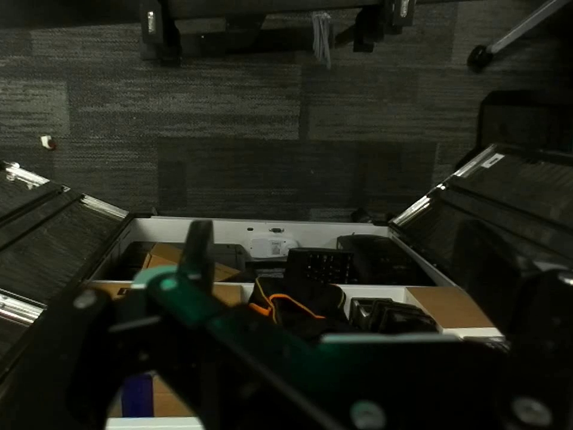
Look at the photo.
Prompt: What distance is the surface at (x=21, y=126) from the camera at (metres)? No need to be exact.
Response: 1.4

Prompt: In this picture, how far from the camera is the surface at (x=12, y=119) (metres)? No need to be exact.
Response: 1.3

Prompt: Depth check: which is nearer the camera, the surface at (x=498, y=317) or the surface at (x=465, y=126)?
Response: surface at (x=498, y=317)

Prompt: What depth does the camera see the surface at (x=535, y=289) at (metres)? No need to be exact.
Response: 0.1

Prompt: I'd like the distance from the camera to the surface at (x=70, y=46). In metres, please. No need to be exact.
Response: 1.3

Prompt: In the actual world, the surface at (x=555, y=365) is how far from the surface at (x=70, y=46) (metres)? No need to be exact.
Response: 1.5

